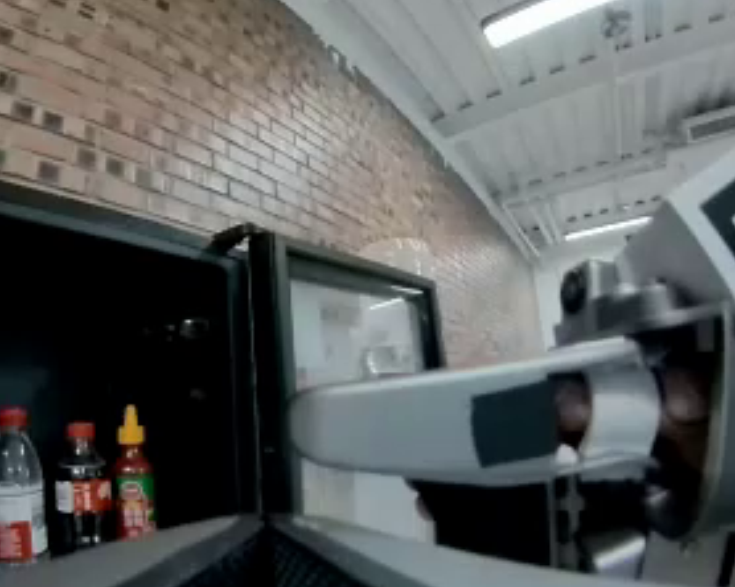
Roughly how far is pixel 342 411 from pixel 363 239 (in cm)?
148.2

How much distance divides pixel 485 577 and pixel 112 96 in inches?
39.83

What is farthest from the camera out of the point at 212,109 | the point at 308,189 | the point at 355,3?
the point at 355,3

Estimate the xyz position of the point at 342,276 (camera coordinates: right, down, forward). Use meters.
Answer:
(-0.033, -0.023, 0.540)

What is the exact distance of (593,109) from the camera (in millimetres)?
3091

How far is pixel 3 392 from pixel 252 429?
39.2 cm

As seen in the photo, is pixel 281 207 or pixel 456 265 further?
pixel 456 265

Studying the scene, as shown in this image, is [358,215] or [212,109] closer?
[212,109]

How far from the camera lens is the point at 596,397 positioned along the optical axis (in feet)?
0.340

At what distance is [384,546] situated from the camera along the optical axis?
84 mm

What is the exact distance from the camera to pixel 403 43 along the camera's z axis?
233.8 centimetres

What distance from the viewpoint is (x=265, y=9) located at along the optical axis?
136.3 cm

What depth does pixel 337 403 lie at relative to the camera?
10.7 centimetres

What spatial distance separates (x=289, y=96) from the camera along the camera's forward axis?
134.5cm

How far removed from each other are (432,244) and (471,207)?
1228 millimetres

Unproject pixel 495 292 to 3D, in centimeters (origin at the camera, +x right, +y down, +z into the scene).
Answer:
(106.3, -1.7, 339.6)

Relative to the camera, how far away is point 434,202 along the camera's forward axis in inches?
96.94

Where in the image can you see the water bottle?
(9, 493)
